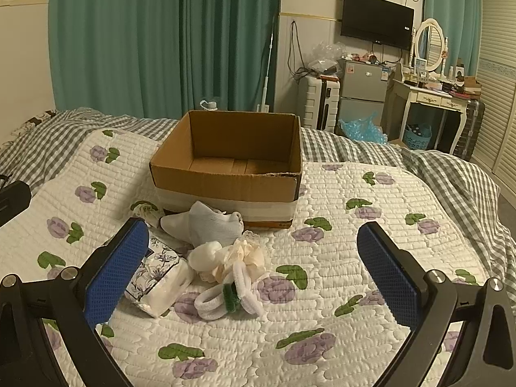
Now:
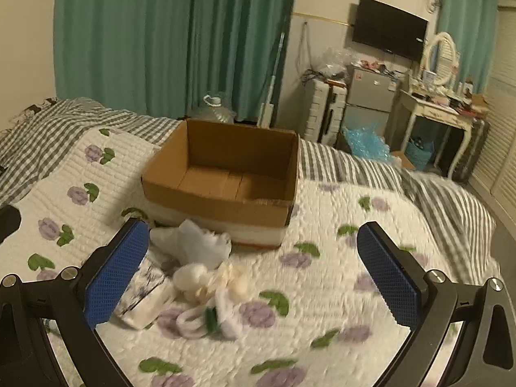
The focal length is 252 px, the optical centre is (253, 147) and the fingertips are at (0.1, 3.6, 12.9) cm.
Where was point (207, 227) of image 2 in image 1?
[217, 207]
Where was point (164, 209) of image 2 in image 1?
[173, 195]
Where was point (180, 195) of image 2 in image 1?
[190, 176]
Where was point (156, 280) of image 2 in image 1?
[171, 261]
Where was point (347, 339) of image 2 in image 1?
[370, 302]
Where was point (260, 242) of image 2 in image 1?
[272, 219]
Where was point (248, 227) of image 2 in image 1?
[258, 204]
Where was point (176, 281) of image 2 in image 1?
[191, 262]
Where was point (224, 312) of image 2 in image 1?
[243, 287]
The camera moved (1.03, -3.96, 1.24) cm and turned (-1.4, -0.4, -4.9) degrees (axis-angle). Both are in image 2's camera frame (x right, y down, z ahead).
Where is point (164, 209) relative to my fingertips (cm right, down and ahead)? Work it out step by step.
Match in image 1: (173, 195)
Lens distortion: too large to triangulate
Depth ≈ 34.1 cm
Right of the camera ≈ -13.0 cm
Down from the camera ≈ 9.0 cm
From the fingertips = (right, down, depth) - fingertips = (-13.0, 9.0, 34.1) - (0.1, 3.6, 12.9) = (-13.1, 5.4, 21.2) cm
Between the fingers? no
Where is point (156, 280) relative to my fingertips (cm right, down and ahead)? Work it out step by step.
Match in image 1: (171, 261)
Lens distortion: too large to triangulate
Depth ≈ 25.2 cm
Right of the camera ≈ -11.6 cm
Down from the camera ≈ 15.8 cm
From the fingertips = (right, down, depth) - fingertips = (-11.6, 15.8, 25.2) - (0.1, 3.6, 12.9) = (-11.7, 12.2, 12.3) cm
Between the fingers? no
